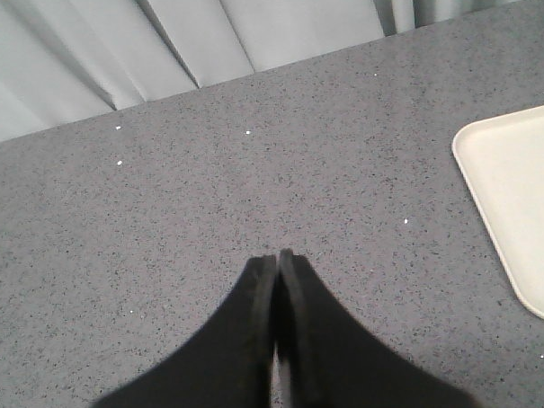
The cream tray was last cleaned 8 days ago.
> Please report the distance between the lens and the point at [28, 18]. Measure in centimeters. No need to be exact.
57
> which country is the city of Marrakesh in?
Morocco
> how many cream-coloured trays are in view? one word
One
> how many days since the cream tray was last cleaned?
It was last cleaned 8 days ago.
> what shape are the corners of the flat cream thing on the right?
Its visible corners are rounded.
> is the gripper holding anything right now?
No, the gripper doesn't appear to be holding anything.
